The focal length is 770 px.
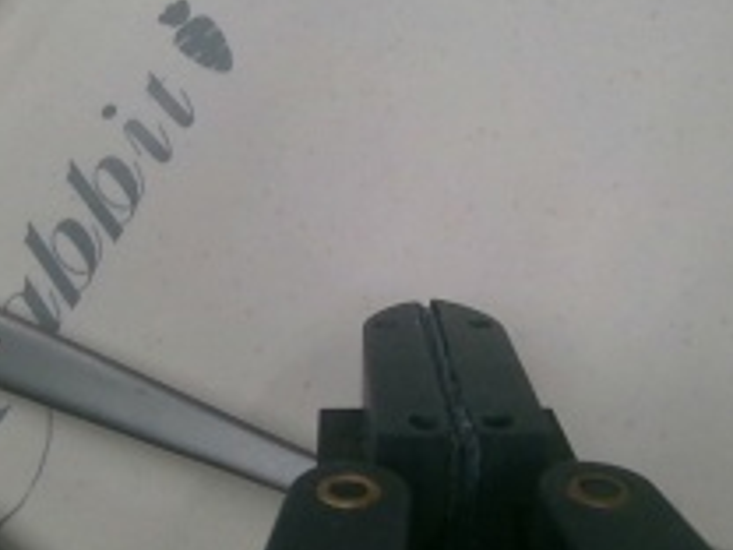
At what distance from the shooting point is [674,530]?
64 millimetres

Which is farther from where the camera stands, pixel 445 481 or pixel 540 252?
pixel 540 252

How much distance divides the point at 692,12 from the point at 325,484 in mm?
104

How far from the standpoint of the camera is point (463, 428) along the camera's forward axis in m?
0.078

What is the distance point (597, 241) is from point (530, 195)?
0.042ft

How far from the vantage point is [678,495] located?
10.4 centimetres

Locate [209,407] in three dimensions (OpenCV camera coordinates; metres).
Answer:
(-0.024, 0.020, 0.117)

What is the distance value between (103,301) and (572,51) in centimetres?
8.9

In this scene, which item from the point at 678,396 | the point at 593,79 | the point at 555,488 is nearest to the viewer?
the point at 555,488

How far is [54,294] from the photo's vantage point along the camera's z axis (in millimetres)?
128

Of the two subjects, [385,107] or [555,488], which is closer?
[555,488]

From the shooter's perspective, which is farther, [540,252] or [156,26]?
[156,26]

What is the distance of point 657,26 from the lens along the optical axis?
0.428ft

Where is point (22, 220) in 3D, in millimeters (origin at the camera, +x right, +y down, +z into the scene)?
(-61, -10, 134)

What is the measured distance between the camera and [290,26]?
0.141m

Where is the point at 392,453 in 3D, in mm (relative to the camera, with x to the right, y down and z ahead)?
(3, 18, 75)

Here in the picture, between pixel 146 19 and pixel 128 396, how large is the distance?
0.239ft

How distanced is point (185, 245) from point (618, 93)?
0.075m

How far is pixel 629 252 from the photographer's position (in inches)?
4.60

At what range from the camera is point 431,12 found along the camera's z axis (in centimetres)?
13.8

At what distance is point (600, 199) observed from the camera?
0.121m

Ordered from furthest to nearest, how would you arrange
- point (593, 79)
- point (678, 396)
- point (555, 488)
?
point (593, 79), point (678, 396), point (555, 488)
